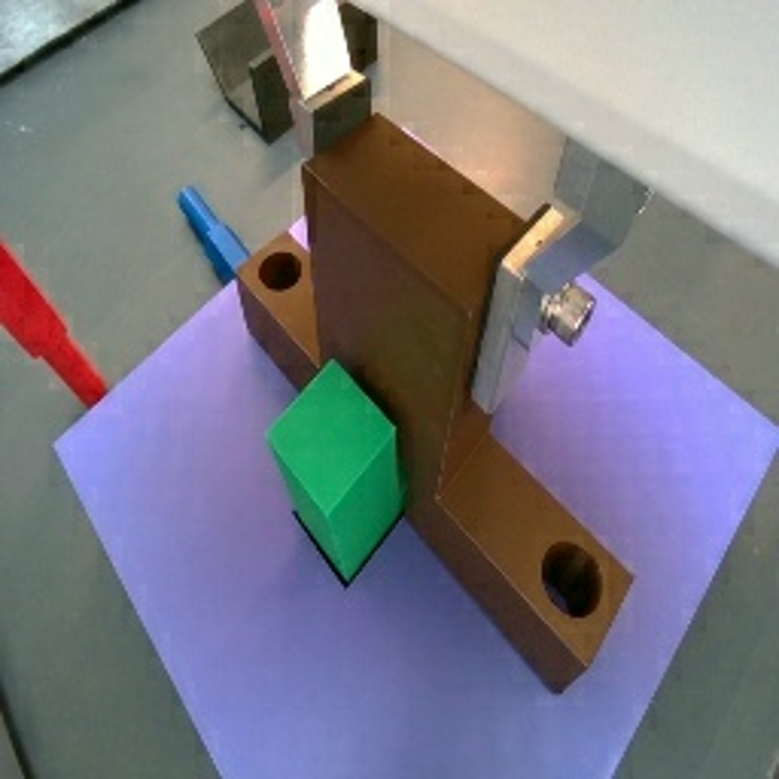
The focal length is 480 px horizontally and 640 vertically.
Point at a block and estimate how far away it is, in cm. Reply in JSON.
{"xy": [333, 451], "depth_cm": 15.0}
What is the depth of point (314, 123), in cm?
14.0
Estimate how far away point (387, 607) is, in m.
0.183
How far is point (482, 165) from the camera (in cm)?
35.4
